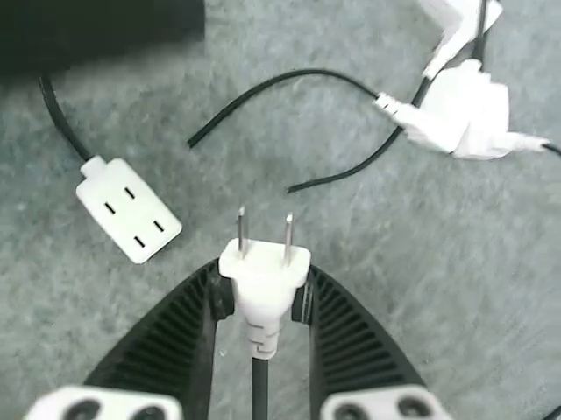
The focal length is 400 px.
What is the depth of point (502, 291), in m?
0.295
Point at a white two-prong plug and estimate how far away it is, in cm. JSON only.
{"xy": [264, 278], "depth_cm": 12.2}
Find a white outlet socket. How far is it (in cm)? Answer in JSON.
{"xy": [128, 207], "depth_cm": 21.0}
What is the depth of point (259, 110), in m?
0.246
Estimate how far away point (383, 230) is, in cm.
26.7
